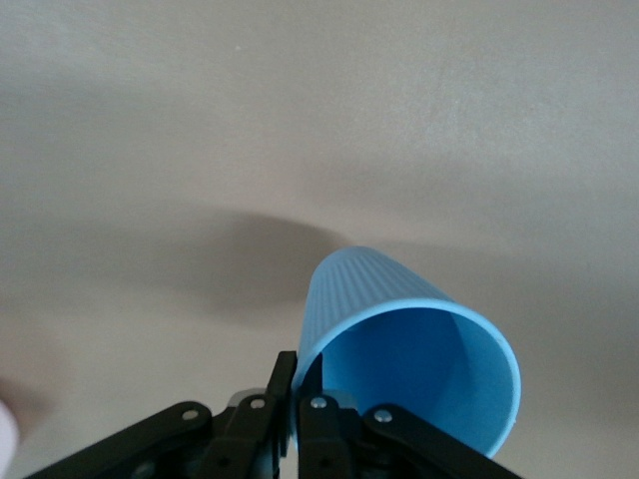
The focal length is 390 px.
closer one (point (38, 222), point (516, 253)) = point (38, 222)
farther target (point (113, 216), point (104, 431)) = point (104, 431)
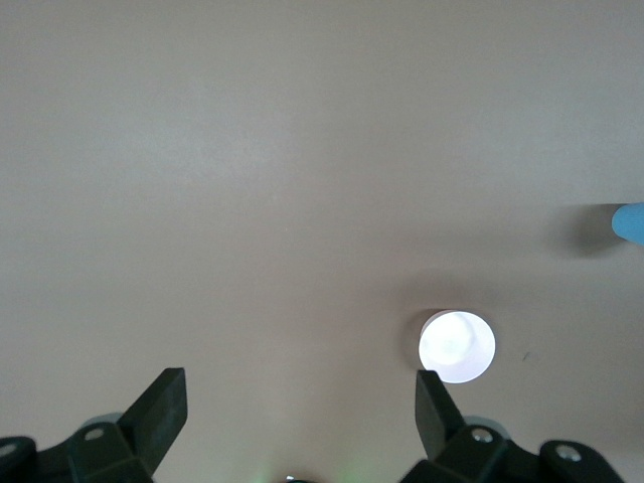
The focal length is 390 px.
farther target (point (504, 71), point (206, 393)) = point (206, 393)
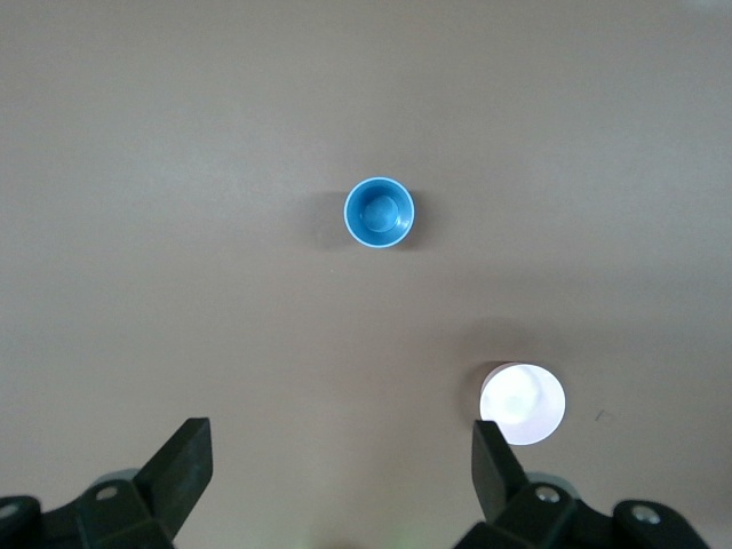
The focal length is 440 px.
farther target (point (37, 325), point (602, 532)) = point (37, 325)
